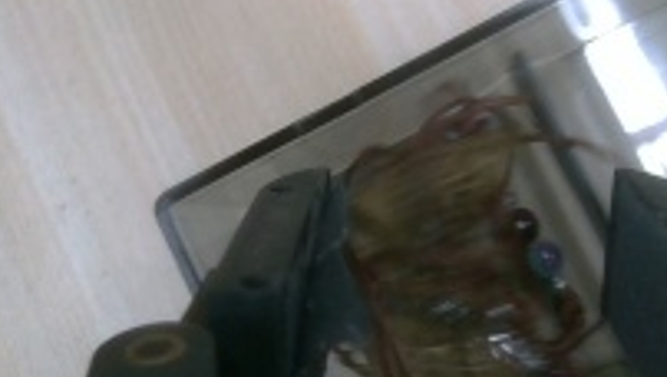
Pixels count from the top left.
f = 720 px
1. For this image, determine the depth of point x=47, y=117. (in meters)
Approximately 0.166 meters
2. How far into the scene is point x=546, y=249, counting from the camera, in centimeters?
Approximately 13.8 centimeters
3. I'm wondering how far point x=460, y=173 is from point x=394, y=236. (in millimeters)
Approximately 18 millimeters
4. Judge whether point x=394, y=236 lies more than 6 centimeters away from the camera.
Yes
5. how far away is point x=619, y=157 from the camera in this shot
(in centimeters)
Approximately 13.8 centimeters
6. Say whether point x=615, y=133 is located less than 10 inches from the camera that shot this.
Yes
